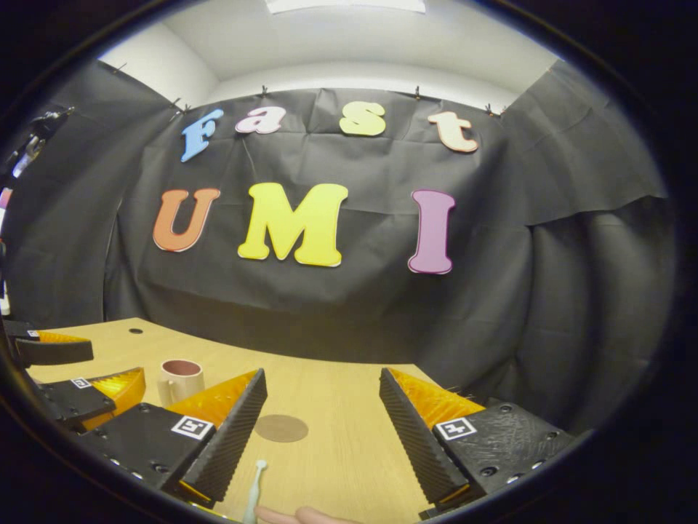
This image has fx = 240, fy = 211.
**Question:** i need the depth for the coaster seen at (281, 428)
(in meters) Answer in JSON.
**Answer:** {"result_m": 0.308}

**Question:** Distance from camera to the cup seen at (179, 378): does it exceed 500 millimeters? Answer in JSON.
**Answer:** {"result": false}

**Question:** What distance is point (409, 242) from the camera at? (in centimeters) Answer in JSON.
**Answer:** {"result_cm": 72.7}

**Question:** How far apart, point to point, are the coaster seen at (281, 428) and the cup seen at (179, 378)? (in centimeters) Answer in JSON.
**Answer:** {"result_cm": 20.6}

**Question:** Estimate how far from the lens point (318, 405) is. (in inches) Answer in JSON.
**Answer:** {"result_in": 16.8}

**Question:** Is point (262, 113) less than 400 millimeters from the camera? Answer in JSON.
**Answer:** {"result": false}

